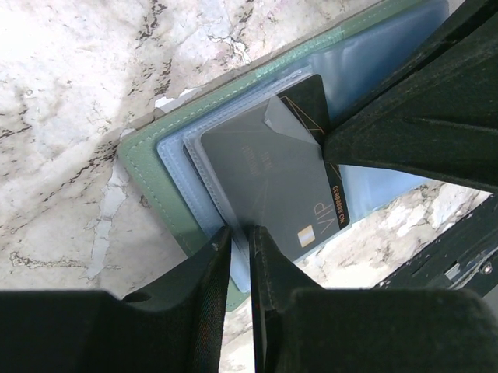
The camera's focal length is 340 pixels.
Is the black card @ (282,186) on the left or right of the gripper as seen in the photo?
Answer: right
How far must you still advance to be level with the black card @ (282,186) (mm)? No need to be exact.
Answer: 16mm
